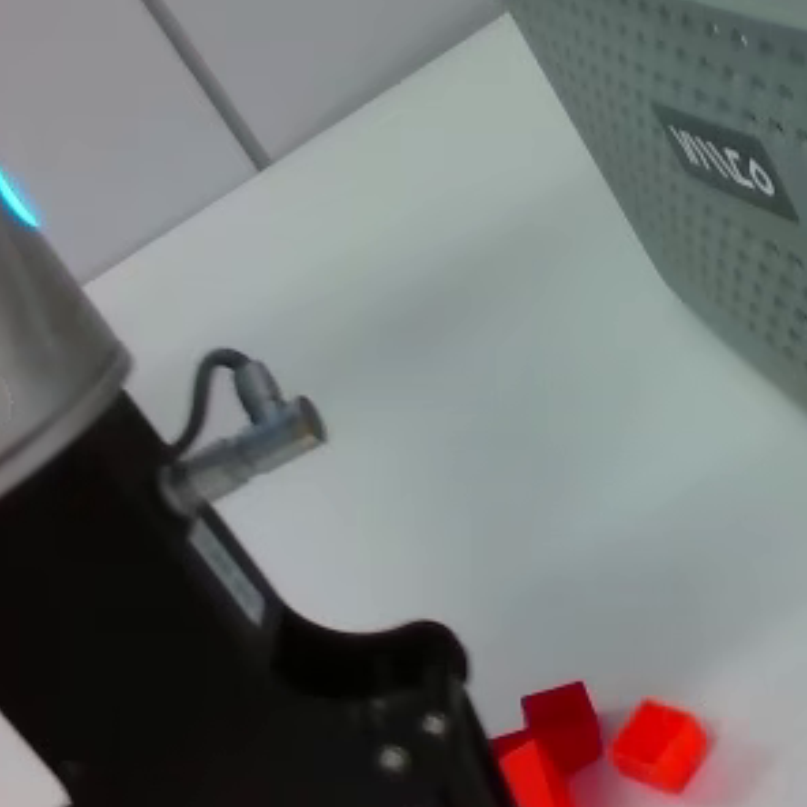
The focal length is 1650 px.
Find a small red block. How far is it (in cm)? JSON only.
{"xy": [658, 751], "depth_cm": 36.3}
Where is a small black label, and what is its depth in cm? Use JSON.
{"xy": [718, 154], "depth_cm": 35.8}
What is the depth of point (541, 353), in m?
0.54
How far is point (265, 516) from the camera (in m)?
0.54
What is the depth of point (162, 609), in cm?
27.2
